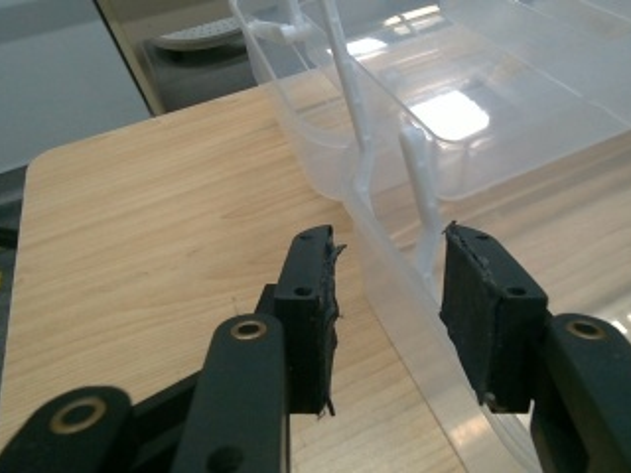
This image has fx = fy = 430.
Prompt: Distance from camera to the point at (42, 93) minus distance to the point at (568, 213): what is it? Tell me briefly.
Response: The extra depth of the point at (42, 93) over the point at (568, 213) is 94.7 centimeters.

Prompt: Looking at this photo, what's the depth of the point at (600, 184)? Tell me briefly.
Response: The point at (600, 184) sits 31.6 centimeters from the camera.

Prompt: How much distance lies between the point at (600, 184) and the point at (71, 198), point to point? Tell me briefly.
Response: The point at (600, 184) and the point at (71, 198) are 44.4 centimeters apart.

